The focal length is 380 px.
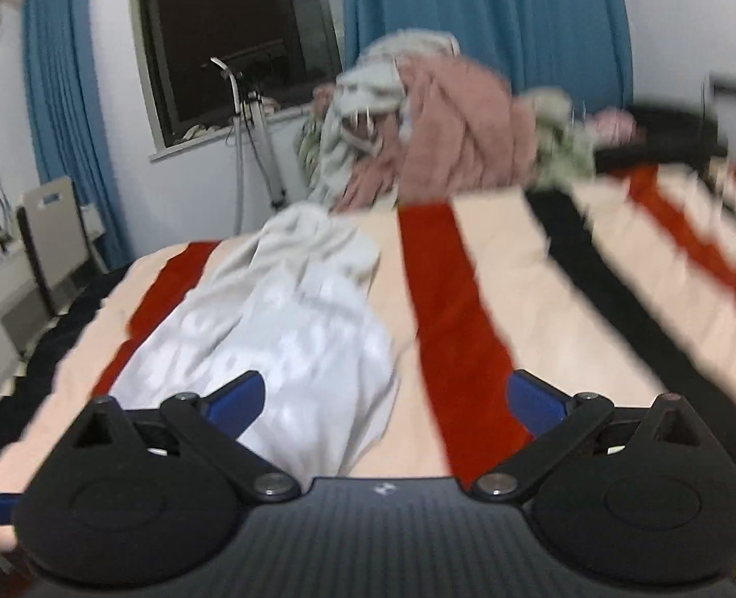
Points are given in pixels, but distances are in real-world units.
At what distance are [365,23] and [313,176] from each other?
2.295 feet

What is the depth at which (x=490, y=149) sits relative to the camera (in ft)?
3.400

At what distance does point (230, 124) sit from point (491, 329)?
1688 mm

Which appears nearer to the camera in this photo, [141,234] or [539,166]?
[539,166]

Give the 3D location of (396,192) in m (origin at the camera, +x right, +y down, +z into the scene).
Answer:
(0.087, -0.329, 1.154)

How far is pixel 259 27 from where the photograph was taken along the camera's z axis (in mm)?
1419

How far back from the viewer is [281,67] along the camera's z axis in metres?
1.532

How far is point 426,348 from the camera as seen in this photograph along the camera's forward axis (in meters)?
0.343

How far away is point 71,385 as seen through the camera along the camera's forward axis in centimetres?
36.8

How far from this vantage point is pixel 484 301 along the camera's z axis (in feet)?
1.288

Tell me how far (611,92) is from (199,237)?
2210 mm

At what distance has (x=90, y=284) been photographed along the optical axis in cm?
60.2

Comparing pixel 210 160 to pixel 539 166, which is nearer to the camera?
pixel 539 166

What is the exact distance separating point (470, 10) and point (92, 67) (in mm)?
1839

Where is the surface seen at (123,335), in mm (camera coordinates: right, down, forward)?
(-338, 53, 448)

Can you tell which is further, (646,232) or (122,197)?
(122,197)

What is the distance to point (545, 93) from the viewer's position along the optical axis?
1323mm
